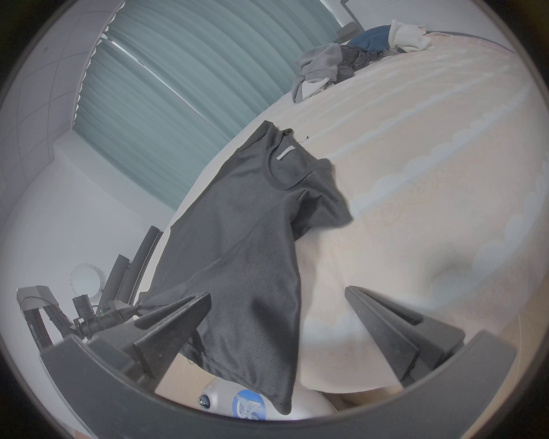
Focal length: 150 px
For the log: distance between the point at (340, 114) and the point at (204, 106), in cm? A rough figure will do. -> 170 centimetres
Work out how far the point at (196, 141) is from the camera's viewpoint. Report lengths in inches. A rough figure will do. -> 60 inches
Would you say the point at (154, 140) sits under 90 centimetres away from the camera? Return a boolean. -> false
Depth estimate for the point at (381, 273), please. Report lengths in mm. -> 68 millimetres
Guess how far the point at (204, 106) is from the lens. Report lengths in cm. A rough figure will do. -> 125 centimetres
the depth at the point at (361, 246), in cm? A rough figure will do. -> 8 centimetres
